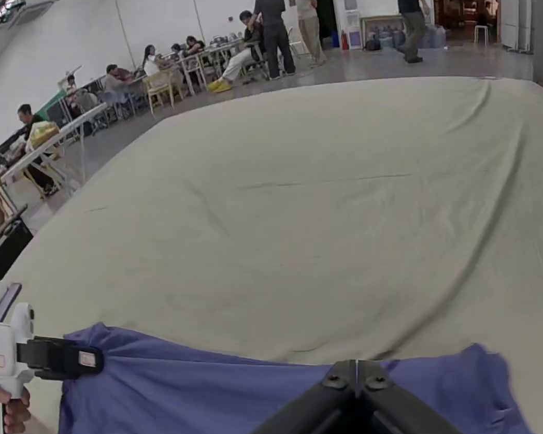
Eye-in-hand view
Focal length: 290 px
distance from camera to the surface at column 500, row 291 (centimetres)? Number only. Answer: 27.0
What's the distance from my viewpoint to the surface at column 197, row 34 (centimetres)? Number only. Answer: 665.8
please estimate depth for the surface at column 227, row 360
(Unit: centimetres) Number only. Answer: 32.9
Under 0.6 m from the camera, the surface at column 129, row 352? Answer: yes
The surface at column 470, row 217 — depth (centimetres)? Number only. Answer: 38.2
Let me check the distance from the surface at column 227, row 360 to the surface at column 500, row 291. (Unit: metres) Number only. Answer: 0.346
